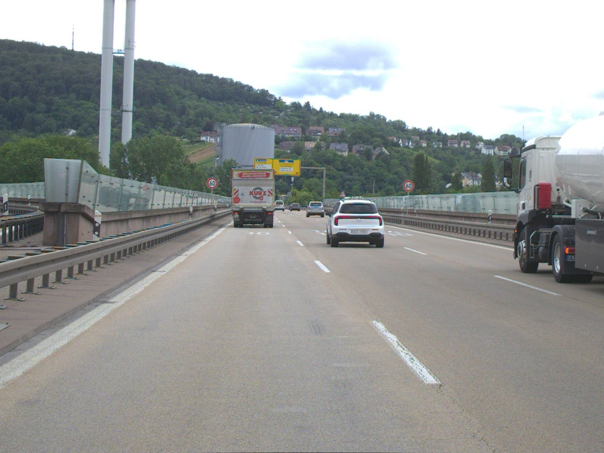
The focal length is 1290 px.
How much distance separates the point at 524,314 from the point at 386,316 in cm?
207

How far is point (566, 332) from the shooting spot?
15560mm

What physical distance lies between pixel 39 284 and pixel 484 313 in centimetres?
653

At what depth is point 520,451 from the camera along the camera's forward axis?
26.3 feet

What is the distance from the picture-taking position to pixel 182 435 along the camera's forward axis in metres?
8.44

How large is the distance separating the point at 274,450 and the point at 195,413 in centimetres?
152

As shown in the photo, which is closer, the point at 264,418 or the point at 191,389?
the point at 264,418

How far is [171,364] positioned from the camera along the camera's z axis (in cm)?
1215

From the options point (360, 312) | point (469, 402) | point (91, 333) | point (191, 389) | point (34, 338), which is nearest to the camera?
point (469, 402)

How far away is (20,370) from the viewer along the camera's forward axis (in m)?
11.7

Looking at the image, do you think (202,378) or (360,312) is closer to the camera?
(202,378)

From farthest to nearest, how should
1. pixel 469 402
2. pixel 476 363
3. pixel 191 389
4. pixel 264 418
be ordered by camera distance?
pixel 476 363 → pixel 191 389 → pixel 469 402 → pixel 264 418

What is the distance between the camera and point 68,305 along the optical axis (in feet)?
57.8

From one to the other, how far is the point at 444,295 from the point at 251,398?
1183 cm

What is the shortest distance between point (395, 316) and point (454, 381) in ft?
21.0

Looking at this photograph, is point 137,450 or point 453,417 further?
point 453,417

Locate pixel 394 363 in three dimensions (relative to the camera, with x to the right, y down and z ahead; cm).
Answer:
(88, 130, 1238)

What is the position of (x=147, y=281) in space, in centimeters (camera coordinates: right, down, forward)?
(-295, 103, 2464)

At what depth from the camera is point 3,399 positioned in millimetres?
9936

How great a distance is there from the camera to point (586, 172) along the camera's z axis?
25.0 metres

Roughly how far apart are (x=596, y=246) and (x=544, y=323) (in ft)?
26.5

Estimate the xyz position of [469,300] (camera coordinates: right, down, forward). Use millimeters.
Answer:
(2679, 1175, 20640)

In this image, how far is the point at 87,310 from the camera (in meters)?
17.7
